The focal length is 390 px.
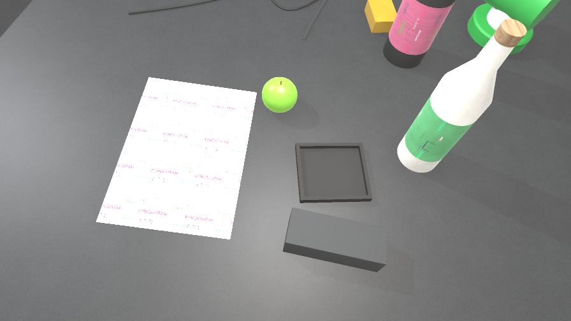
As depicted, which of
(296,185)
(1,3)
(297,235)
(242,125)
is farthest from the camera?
(1,3)

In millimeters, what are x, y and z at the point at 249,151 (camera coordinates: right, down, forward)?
(-64, -16, 699)

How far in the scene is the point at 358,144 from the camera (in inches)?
28.01

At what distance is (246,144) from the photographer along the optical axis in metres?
0.705

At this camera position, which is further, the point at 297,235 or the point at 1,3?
the point at 1,3

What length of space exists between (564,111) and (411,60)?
1.092 feet

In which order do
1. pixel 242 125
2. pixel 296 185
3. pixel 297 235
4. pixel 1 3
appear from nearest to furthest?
pixel 297 235 < pixel 296 185 < pixel 242 125 < pixel 1 3

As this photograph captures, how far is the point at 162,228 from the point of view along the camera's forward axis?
0.617 metres

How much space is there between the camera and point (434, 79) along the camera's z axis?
32.41 inches

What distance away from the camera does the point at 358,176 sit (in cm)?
69.1

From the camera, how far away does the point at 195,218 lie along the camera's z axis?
63.0 cm

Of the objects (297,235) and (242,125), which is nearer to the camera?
(297,235)

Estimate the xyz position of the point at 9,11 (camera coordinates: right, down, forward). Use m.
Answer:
(-0.568, -0.306, 0.810)

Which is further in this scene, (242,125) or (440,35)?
(440,35)

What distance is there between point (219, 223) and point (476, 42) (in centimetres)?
70.0

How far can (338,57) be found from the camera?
0.830 metres

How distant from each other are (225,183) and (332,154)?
19.7cm

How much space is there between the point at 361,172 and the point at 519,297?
0.311 meters

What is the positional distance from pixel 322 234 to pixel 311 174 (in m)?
0.131

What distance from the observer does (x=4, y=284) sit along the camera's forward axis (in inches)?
21.95

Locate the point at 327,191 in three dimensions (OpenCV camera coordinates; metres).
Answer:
(0.072, 0.053, 0.671)

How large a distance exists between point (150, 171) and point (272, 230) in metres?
0.229

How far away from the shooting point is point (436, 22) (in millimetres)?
727
